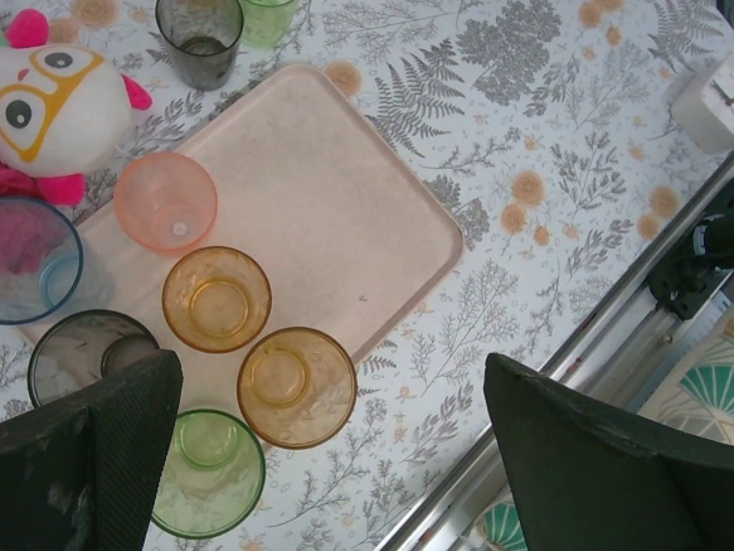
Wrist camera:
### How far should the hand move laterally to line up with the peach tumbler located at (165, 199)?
left: 152 mm

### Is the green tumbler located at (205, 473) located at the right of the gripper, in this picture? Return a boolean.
false

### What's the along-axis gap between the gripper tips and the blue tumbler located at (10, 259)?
roughly 193 mm

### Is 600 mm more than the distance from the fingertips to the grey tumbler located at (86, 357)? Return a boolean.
true

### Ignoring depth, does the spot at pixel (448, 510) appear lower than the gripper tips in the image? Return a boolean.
true

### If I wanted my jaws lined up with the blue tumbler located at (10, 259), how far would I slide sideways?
left: 257 mm

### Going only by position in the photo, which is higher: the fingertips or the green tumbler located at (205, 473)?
the fingertips

